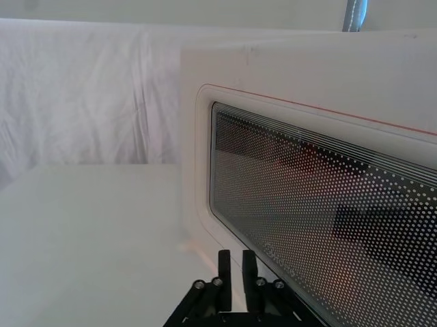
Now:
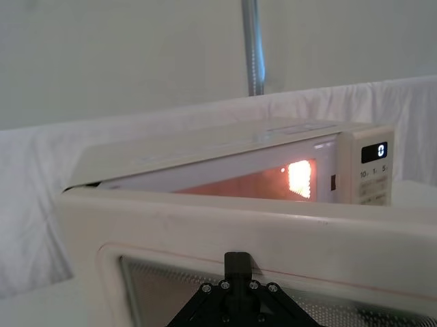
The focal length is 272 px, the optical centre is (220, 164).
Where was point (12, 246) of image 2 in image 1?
[108, 126]
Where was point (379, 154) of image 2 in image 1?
out of view
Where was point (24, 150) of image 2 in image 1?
[131, 43]
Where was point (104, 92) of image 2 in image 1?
[199, 11]
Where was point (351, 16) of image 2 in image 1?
out of view
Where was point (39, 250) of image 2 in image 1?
[127, 136]
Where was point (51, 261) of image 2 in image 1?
[134, 148]
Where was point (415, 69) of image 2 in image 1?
out of view
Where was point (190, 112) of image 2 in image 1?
[282, 34]
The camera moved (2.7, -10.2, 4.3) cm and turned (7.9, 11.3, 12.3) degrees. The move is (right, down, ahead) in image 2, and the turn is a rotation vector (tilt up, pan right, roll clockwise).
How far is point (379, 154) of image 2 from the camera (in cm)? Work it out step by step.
Match in image 1: out of view, so can't triangulate
Depth by eye ≈ 39.1 cm
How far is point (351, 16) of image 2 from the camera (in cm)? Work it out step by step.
Match in image 1: out of view, so can't triangulate
Depth by eye ≈ 101.9 cm
